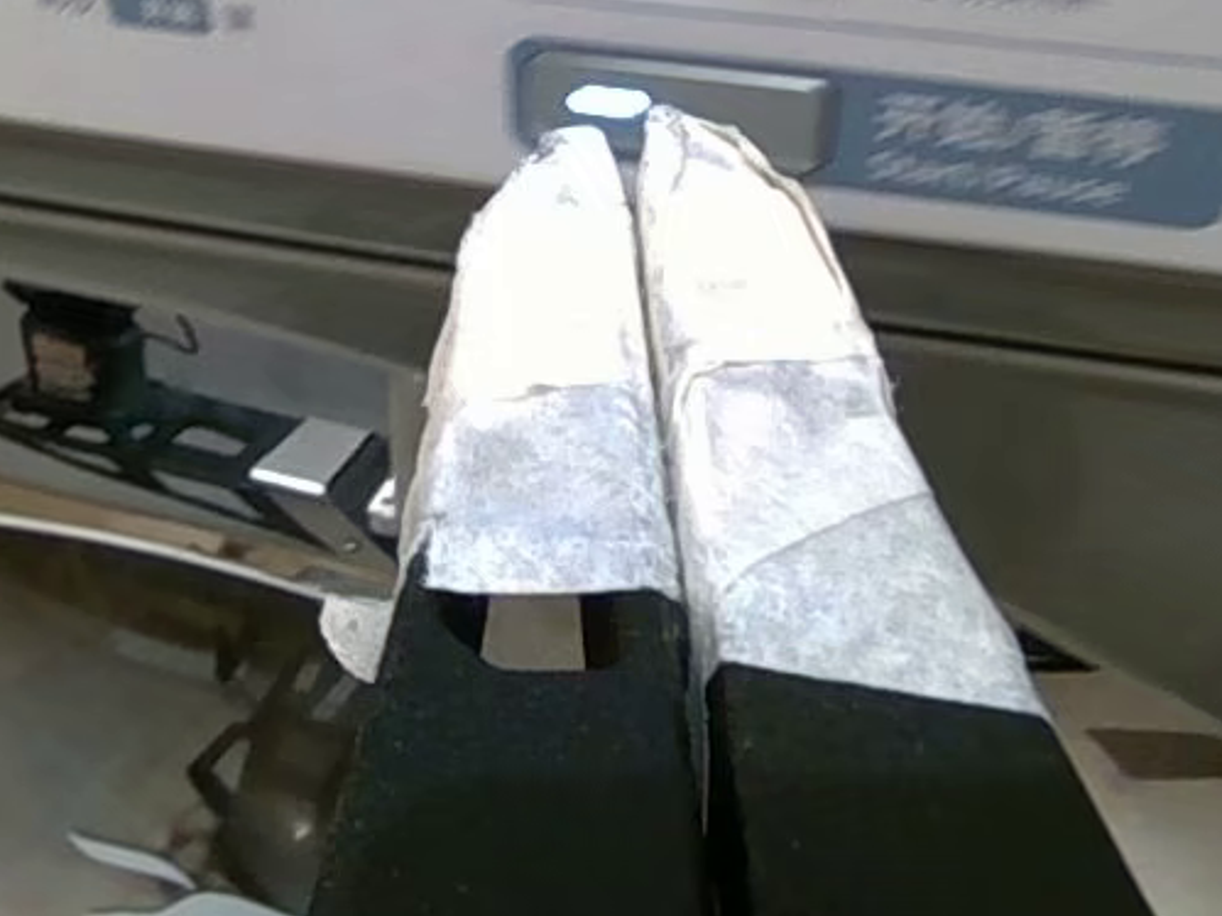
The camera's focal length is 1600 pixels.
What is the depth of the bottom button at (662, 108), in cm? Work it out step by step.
True span ≈ 2.8 cm
Edges: (516, 91), (834, 129)
Span in pixels = sqrt((834 - 516)^2 + (129 - 91)^2) = 320 px
Depth = focal length * true span / span in pixels = 1600 * 2.8 / 320 = 14.0 cm
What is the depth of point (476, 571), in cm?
8.9
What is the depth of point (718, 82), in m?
0.141
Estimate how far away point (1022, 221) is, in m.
0.142
